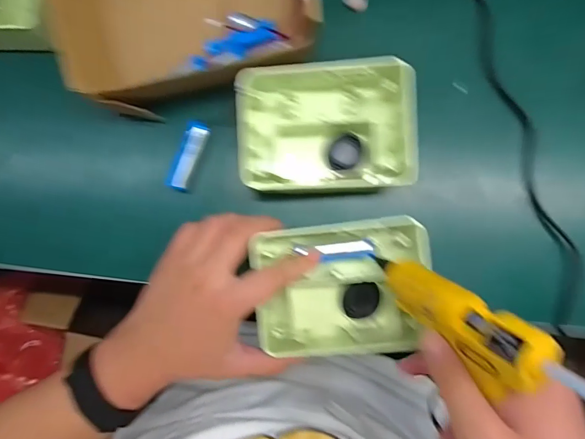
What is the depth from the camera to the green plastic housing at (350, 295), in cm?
34.2
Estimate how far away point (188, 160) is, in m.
0.366
